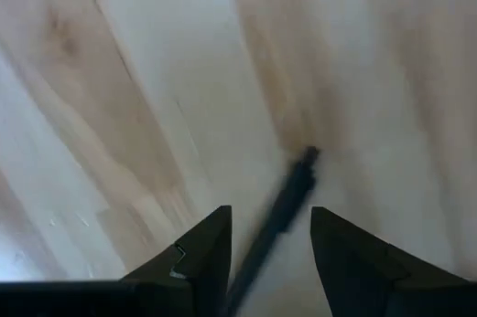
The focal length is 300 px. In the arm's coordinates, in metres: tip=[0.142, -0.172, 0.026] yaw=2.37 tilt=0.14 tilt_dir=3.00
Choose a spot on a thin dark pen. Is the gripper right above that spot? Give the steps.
Thin dark pen: at (281, 212)
Spot straight below the gripper: (259, 190)
Error right in the picture ≈ 0.011 m
Error up in the picture ≈ -0.011 m
Picture right, in the arm's axes = (cos(yaw), sin(yaw)) = (cos(2.37), sin(2.37)) = (-0.717, 0.697)
Picture up, in the arm's axes = (-sin(yaw), cos(yaw)) = (-0.697, -0.717)
Move = error right × picture right + error up × picture up = 0.011 × (-0.717, 0.697) + (-0.011) × (-0.697, -0.717) = (0.000, 0.016) m
Goal = tip + move = (0.142, -0.172) + (0.000, 0.016) = (0.142, -0.156) m
Distance to move = √(0.000² + 0.016²) = 0.016 m
Lined up (within 0.02 m)? 0.016 < 0.02, so yes
